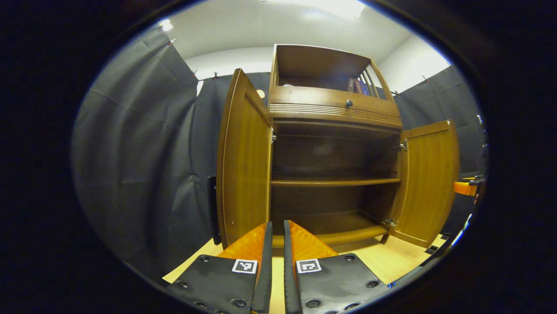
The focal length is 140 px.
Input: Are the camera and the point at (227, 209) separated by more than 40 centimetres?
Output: No.
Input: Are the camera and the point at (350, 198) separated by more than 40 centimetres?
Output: Yes.
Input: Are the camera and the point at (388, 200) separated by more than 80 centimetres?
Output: No.
